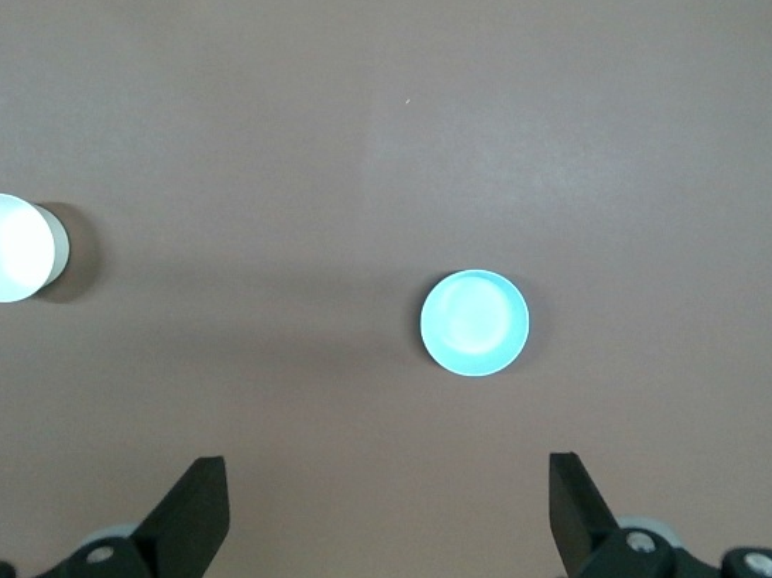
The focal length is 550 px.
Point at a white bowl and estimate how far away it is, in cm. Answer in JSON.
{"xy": [4, 246], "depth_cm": 61.6}
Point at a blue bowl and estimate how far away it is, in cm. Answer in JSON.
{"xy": [474, 324], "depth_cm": 63.3}
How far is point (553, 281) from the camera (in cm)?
63.7
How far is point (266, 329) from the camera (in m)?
0.648
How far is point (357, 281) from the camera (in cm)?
64.1
